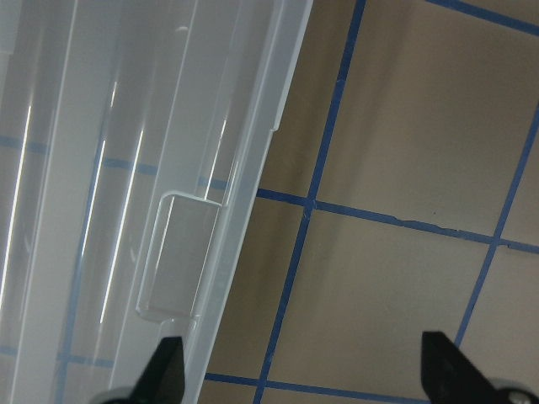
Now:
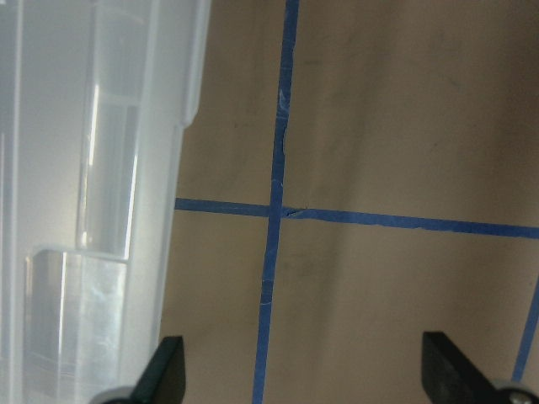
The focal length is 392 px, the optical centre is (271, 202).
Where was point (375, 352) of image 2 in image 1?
[170, 283]
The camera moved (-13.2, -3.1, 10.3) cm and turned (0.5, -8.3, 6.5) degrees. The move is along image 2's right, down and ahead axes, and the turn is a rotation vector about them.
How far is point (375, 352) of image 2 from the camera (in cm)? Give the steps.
Match in image 1: (170, 283)
Lens distortion: small
Without the rotation = (170, 283) rotated by (-0.5, 8.3, -6.5) degrees = (238, 292)
Shift in x = 238 − 375 = -137 px
Pixels from centre = 238 − 271 = -33 px
Depth = (focal length × move right − pixels from centre × move ahead) ÷ shift = (392 × (-13.2) − (-33) × 10.3) ÷ (-137) = (-5174.4 − (-339.9)) ÷ (-137) = -4834.5 ÷ (-137) = 35.3 cm
